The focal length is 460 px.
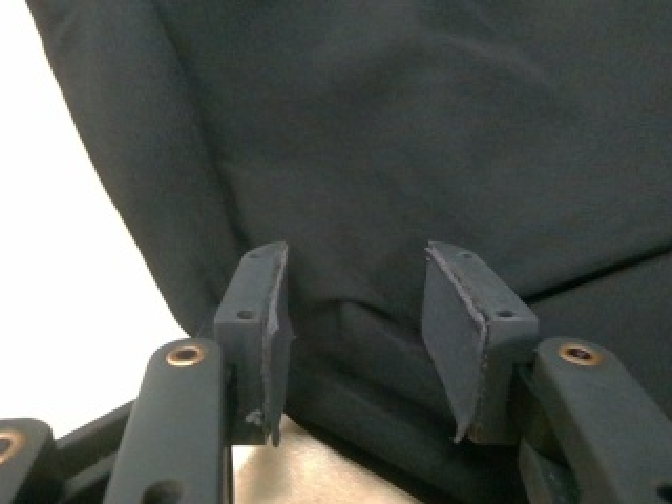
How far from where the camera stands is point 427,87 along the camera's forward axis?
170mm

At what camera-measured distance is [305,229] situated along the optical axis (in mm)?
152

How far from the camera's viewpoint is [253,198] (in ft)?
0.524

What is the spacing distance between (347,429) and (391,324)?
0.035 metres

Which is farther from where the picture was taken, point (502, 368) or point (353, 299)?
point (353, 299)

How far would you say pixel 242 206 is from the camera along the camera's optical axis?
159 millimetres

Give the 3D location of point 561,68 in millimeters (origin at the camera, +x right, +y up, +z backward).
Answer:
(86, 71, -179)

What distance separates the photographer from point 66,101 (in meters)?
0.163

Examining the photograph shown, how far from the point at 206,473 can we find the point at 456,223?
0.418 ft

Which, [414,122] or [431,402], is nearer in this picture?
[431,402]

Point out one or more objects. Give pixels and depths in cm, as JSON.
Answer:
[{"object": "dark cloth", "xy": [454, 127], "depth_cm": 16.8}]

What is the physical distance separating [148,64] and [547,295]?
0.161m

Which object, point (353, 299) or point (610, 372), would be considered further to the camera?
point (353, 299)

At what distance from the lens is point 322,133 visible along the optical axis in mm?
166

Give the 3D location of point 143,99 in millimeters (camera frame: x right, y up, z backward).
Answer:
(-68, 54, -158)

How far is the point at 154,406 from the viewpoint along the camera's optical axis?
0.189 ft

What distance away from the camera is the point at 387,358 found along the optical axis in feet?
0.401

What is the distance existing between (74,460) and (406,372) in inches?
3.13
